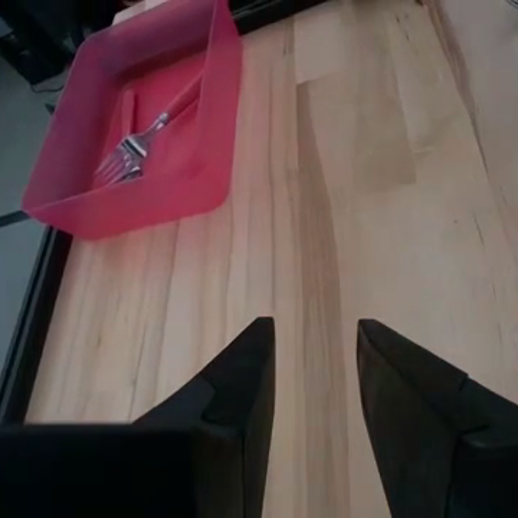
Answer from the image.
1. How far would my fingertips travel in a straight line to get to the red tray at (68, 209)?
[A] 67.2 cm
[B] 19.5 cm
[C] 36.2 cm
C
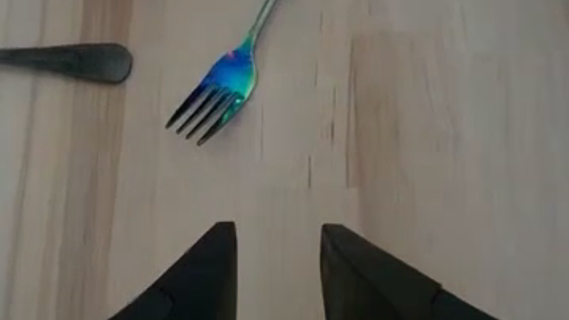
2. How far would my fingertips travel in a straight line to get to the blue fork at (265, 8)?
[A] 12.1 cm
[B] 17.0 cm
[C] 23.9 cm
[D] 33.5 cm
B
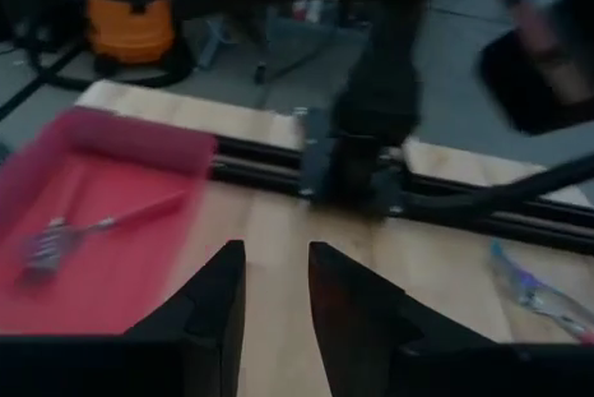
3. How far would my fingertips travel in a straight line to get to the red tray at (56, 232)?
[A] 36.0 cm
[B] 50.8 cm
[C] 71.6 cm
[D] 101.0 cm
A
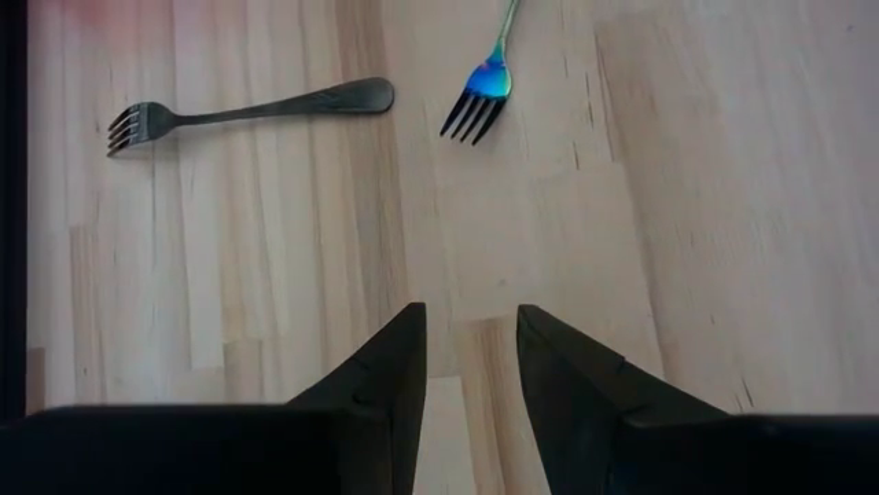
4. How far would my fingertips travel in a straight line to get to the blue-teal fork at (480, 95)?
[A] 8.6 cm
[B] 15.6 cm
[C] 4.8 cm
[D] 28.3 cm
B
